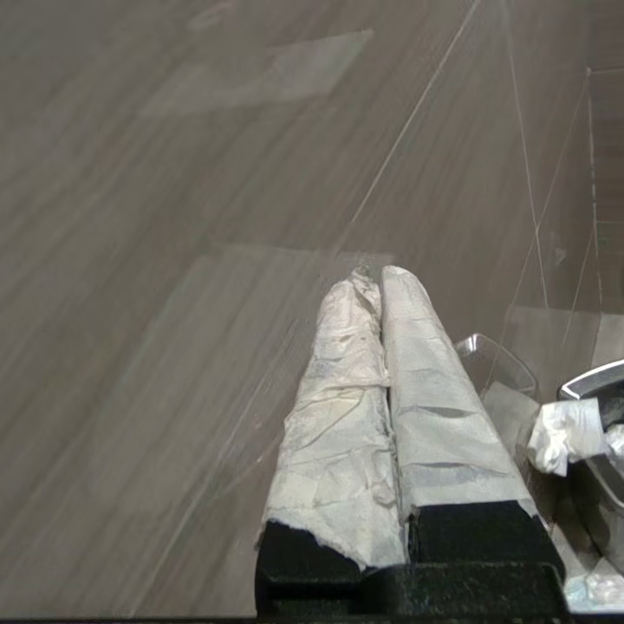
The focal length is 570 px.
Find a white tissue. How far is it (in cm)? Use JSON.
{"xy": [568, 434], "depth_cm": 79.5}
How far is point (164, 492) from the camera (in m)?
0.216
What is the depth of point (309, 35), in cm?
26.6
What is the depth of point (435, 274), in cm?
42.8
